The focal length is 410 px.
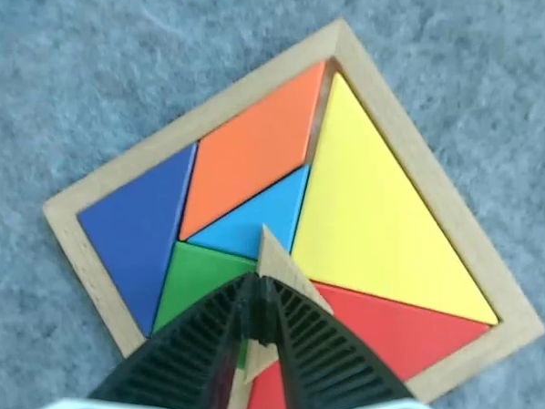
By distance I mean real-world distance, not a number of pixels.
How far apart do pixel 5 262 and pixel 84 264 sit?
34 millimetres

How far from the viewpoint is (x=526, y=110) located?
13.7 centimetres

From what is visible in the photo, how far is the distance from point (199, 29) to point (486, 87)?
0.101 meters

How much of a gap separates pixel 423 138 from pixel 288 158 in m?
0.047

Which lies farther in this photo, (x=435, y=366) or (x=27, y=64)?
(x=27, y=64)

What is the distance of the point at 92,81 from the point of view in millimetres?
150

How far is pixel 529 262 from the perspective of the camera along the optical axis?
134mm

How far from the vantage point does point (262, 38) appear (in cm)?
14.6

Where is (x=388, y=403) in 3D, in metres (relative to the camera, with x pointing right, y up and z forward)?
(0.022, -0.037, 0.076)

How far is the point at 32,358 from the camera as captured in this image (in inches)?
5.78

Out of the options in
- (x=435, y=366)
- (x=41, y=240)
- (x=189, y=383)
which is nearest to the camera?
(x=189, y=383)

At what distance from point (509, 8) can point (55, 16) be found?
161 millimetres

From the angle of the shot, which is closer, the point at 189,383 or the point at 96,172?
the point at 189,383

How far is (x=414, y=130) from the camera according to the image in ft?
0.428

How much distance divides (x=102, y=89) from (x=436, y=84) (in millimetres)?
117

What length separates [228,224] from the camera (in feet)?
0.437

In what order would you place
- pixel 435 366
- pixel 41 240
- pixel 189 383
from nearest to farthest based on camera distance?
1. pixel 189 383
2. pixel 435 366
3. pixel 41 240

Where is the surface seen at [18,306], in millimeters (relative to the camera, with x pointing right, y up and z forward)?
(-89, -36, 148)

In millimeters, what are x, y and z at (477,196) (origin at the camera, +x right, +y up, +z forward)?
(69, 3, 137)

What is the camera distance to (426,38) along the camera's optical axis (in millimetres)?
141

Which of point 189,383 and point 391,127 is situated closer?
point 189,383

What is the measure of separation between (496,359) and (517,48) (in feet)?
0.338

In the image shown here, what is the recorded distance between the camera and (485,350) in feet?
0.413
